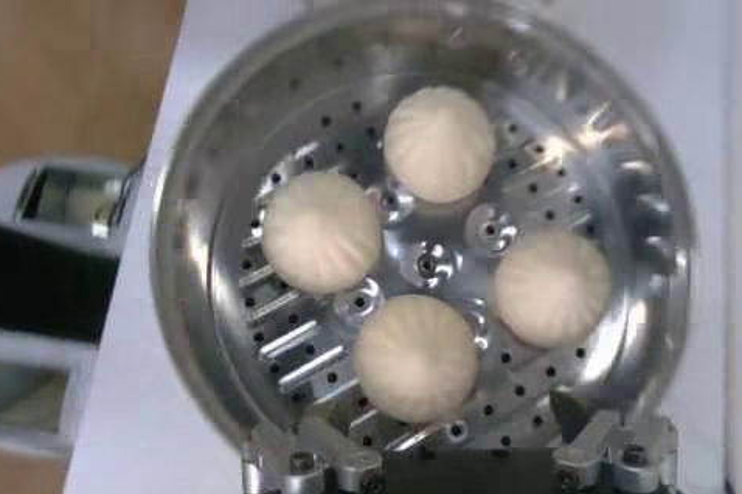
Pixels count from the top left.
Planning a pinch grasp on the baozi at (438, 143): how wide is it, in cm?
7.3

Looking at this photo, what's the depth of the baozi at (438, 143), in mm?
314

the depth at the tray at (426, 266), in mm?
346

